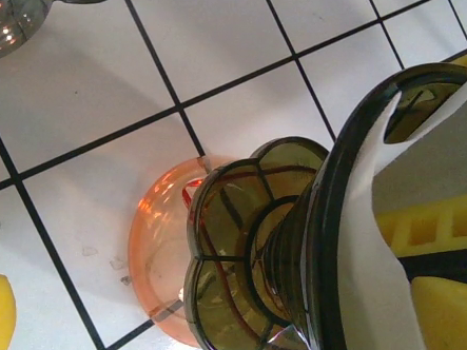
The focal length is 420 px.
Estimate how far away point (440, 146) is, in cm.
11.2
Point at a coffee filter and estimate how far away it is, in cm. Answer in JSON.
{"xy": [374, 237], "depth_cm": 7.7}
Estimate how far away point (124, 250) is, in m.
0.23
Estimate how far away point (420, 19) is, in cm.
36.3
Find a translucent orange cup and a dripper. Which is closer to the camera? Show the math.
Translucent orange cup: at (158, 248), depth ≈ 23.0 cm
Dripper: at (253, 258), depth ≈ 15.6 cm
Comparison: 15.6 < 23.0
Closer: dripper
